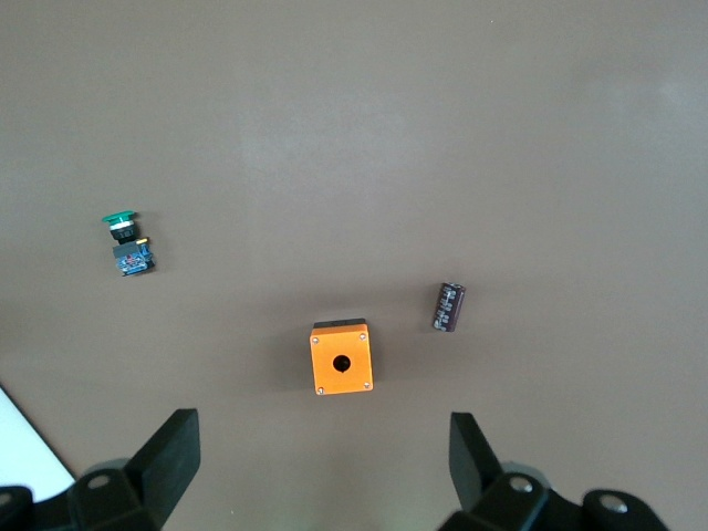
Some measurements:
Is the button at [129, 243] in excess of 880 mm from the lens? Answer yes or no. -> no
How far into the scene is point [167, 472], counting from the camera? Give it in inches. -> It's 4.9 in away.
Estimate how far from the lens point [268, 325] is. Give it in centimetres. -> Roughly 58.7 cm.
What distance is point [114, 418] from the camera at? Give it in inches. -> That's 23.8 in.
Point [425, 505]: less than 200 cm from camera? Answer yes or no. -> yes
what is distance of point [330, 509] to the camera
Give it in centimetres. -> 63.3 cm.
